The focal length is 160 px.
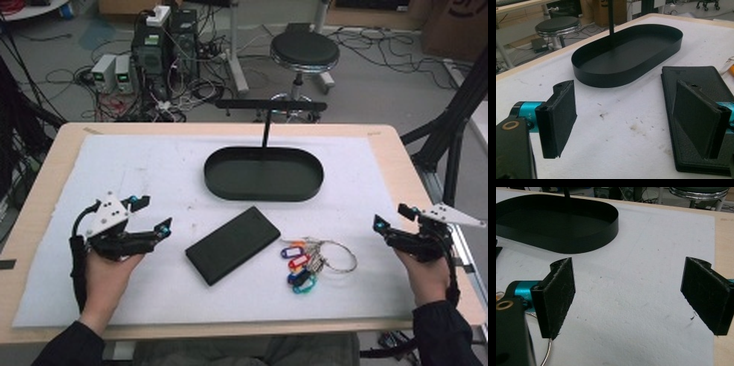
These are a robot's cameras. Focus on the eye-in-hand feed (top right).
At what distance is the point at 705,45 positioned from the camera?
40.1 centimetres

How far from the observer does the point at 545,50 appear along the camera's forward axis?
2.03 m

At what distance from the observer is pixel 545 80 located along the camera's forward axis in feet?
1.08

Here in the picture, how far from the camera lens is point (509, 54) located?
201.7 centimetres

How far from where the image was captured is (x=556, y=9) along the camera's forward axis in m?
1.81

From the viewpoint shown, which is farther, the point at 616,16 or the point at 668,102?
the point at 616,16

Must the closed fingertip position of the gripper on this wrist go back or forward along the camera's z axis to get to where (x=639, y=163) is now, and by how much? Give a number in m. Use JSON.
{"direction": "forward", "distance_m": 0.068}

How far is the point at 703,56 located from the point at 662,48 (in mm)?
95

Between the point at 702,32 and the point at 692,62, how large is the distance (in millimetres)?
189

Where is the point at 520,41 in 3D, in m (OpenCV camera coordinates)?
(-1.285, -0.650, 2.138)

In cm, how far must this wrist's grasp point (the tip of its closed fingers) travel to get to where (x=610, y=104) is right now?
14.8

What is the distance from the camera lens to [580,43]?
0.52 m

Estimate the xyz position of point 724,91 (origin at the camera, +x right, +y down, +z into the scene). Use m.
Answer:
(0.165, 0.003, 0.245)

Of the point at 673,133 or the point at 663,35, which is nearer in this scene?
the point at 673,133

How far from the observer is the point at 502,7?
112.3 centimetres

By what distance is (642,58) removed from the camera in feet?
1.22

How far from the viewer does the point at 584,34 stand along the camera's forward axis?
2.39 meters

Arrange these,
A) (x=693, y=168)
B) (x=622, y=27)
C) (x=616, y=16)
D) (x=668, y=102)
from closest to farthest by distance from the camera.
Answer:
(x=693, y=168) → (x=668, y=102) → (x=622, y=27) → (x=616, y=16)

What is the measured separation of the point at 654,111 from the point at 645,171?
0.09 metres

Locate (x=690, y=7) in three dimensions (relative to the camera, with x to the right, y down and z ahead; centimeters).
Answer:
(145.6, -157.4, 313.7)

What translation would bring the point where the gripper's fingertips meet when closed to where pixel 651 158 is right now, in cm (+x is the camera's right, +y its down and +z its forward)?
(3.5, 7.1, 7.2)

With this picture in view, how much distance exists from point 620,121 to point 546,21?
1.21 meters

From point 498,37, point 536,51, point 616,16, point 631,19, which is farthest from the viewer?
point 616,16

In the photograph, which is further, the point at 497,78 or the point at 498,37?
the point at 498,37

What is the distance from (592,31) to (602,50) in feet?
7.35

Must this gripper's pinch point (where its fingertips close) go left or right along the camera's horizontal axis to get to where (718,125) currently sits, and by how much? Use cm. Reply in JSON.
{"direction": "right", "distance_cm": 3.9}

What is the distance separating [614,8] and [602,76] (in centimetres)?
243.1
